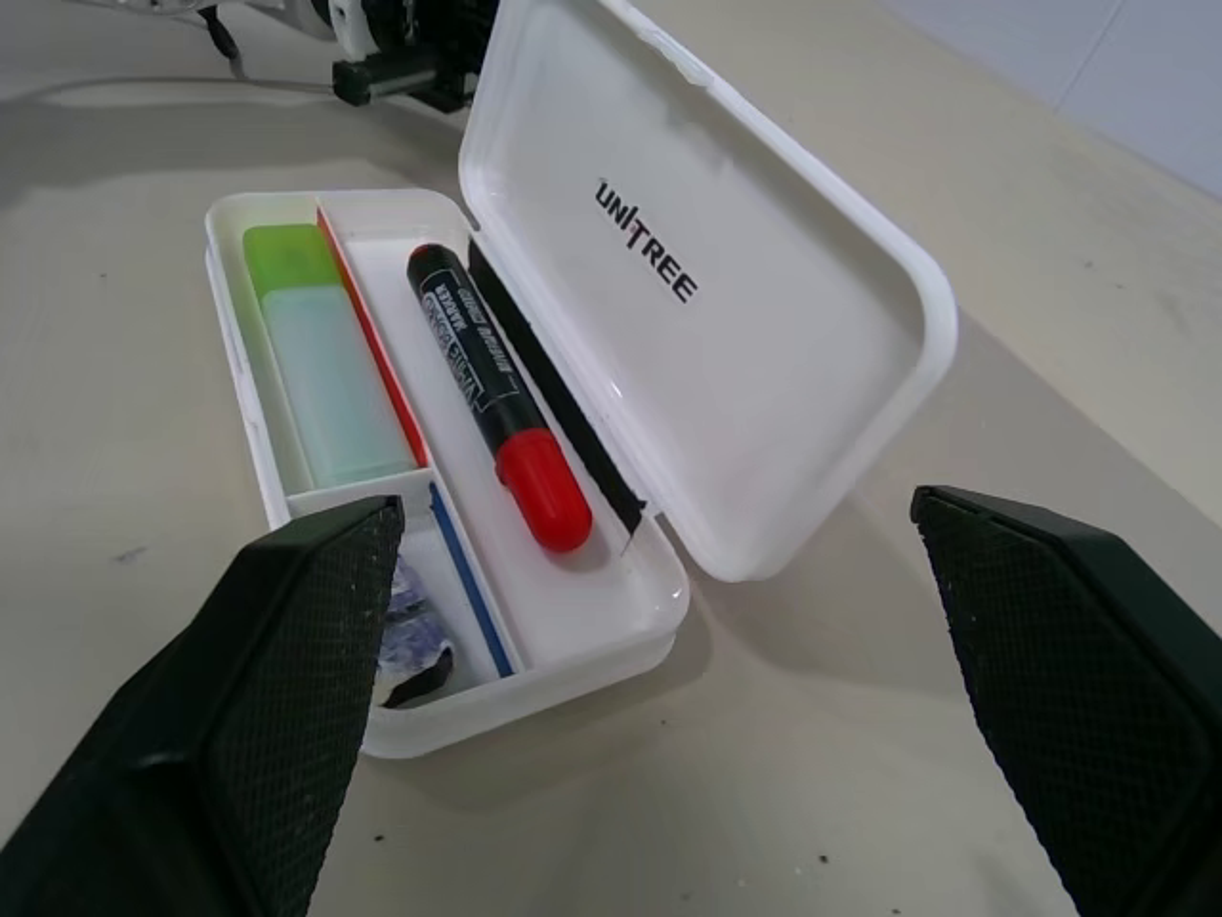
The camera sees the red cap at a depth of 0.205 m.
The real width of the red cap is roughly 0.016 m.
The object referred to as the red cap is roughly 0.036 m long.
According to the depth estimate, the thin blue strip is 0.204 m from the camera.
